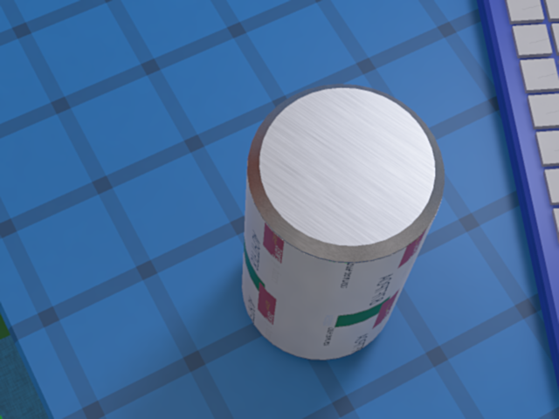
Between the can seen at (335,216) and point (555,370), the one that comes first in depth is the can seen at (335,216).
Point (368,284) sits 14.1 in from the camera.
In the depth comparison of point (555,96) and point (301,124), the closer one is point (301,124).
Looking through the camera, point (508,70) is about 19.3 in away.
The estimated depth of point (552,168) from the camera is 18.5 in.
